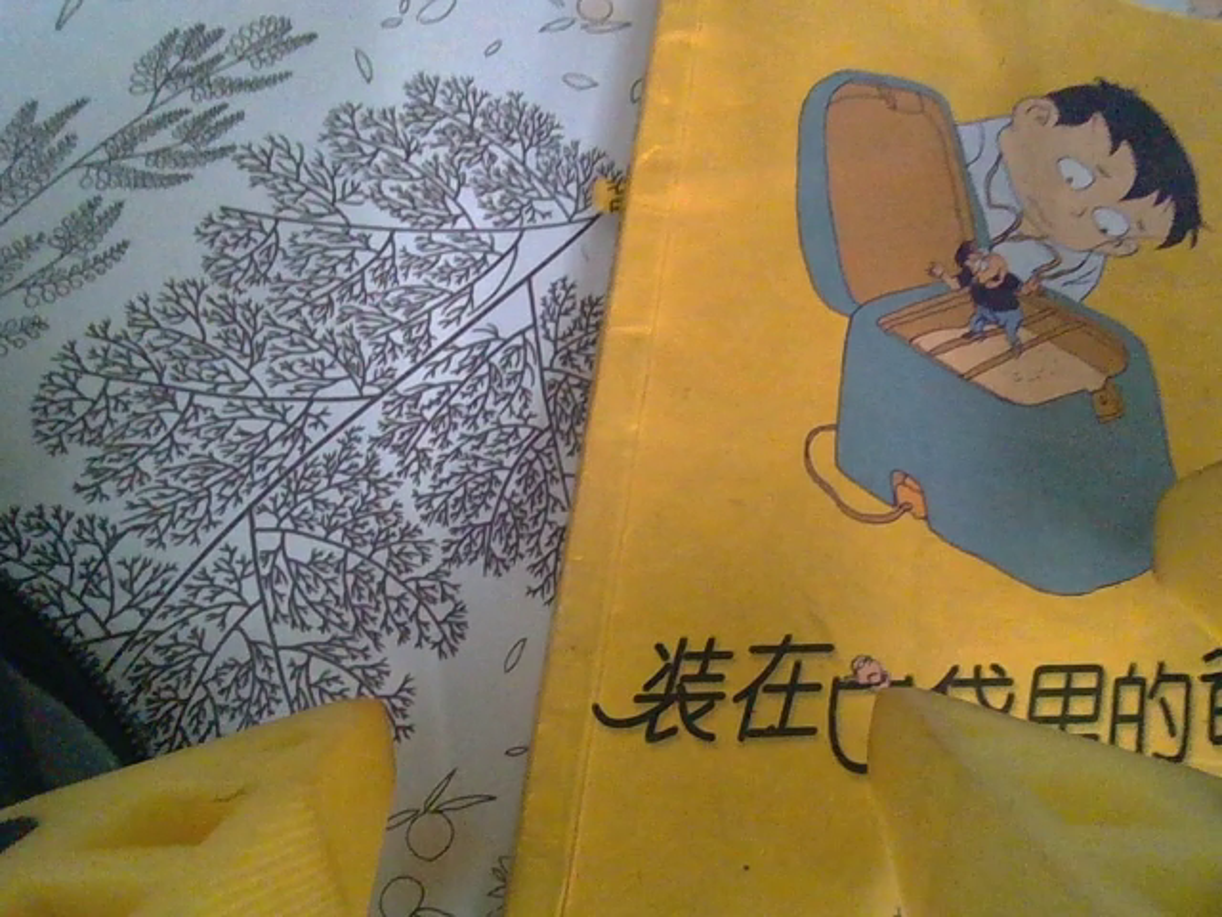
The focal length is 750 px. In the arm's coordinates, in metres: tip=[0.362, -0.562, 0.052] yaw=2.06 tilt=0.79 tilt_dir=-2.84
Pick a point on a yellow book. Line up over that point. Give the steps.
Yellow book: at (905, 396)
Spot straight below the gripper: (616, 729)
Offset right in the picture ≈ 0.050 m
Offset up in the picture ≈ 0.053 m
Picture right, in the arm's axes = (cos(yaw), sin(yaw)) = (cos(2.06), sin(2.06)) = (-0.470, 0.883)
Picture up, in the arm's axes = (-sin(yaw), cos(yaw)) = (-0.883, -0.470)
Move = offset right · picture right + offset up · picture up = 0.050 · (-0.470, 0.883) + 0.053 · (-0.883, -0.470) = (-0.070, 0.019) m
New position = tip + move = (0.362, -0.562) + (-0.070, 0.019) = (0.292, -0.543) m
Length of the move = √((-0.070)² + 0.019²) = 0.073 m
Lined up before the move (within 0.02 m)? 0.073 ≥ 0.02, so no
